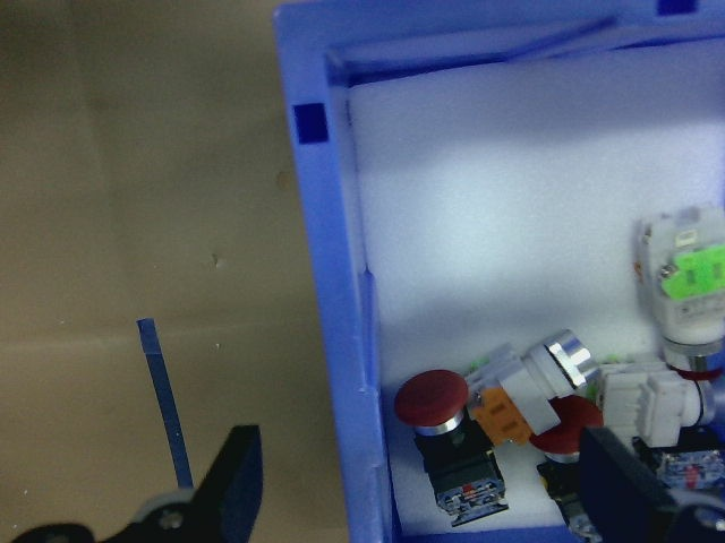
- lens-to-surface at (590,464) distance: 0.133m
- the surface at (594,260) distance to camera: 0.255m
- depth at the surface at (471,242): 0.256m
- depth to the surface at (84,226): 0.272m
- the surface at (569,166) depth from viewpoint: 0.243m
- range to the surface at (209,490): 0.112m
